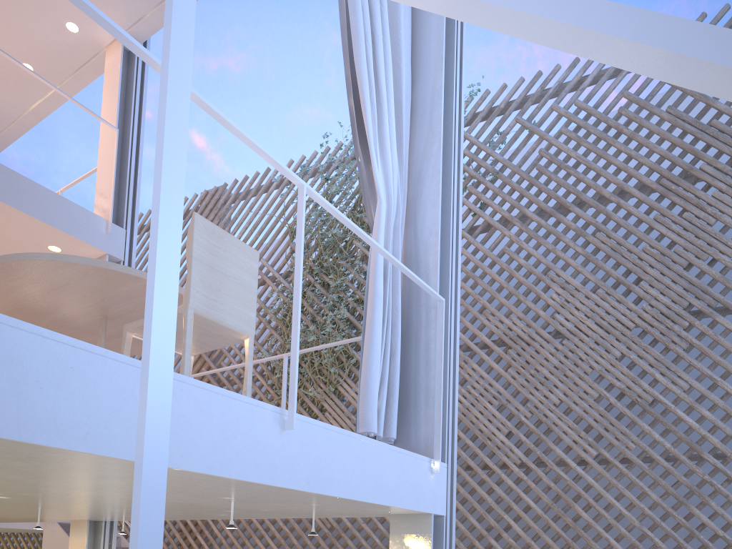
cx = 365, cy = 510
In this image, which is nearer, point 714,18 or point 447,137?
point 447,137

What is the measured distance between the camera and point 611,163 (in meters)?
3.37

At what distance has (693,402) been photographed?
3055mm

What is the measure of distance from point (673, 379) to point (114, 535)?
300 cm

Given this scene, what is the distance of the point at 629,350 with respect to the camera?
3229mm

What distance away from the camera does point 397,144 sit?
6.20 ft

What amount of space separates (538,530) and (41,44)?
3.74 meters

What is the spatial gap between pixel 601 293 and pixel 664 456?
987 mm

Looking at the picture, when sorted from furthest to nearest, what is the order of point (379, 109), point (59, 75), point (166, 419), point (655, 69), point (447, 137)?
point (59, 75) > point (447, 137) > point (379, 109) > point (166, 419) > point (655, 69)

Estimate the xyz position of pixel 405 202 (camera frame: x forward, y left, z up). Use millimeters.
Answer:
(1897, -128, 995)

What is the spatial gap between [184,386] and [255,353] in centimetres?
358

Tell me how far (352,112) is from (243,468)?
5.35 ft

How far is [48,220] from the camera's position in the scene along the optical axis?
2.68 meters

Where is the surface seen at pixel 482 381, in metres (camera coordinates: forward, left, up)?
(3.61, -0.72, 0.79)

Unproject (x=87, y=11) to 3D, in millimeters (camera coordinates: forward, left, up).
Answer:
(869, 411, 738)

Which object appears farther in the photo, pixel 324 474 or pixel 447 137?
pixel 447 137

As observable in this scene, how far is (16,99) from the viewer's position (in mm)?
3484

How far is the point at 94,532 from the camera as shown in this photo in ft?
9.57

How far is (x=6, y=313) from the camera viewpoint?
5.22ft

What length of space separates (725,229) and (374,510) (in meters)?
2.76

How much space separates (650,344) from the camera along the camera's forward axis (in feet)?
10.6

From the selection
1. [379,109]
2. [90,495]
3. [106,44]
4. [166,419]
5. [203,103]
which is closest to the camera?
[166,419]

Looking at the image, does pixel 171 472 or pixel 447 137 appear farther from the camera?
pixel 447 137
